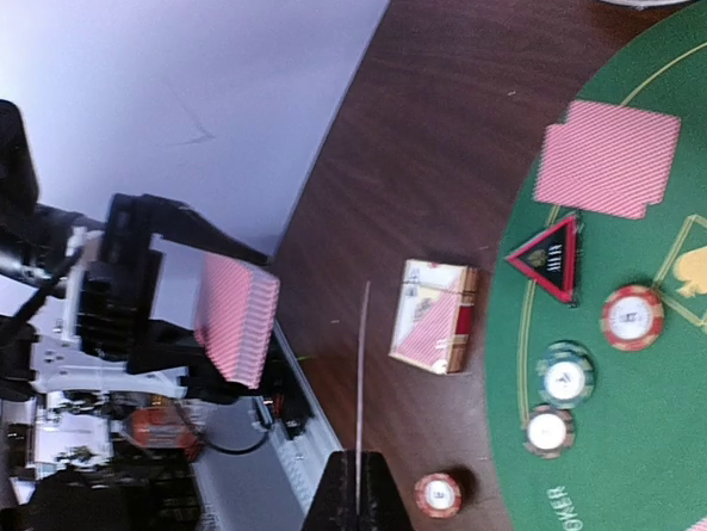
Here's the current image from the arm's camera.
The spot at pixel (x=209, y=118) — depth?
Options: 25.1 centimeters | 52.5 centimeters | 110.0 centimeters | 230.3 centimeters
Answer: 52.5 centimeters
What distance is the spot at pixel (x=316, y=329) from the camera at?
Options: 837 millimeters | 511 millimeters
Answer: 511 millimeters
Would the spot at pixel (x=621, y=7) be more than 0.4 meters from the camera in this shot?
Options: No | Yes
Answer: No
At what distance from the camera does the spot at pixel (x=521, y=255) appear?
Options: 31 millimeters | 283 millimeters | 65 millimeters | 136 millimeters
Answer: 283 millimeters
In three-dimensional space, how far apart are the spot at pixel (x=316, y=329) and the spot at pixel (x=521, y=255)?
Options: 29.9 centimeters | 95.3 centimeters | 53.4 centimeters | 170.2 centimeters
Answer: 29.9 centimeters
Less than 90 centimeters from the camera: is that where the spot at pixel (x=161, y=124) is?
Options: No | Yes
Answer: Yes
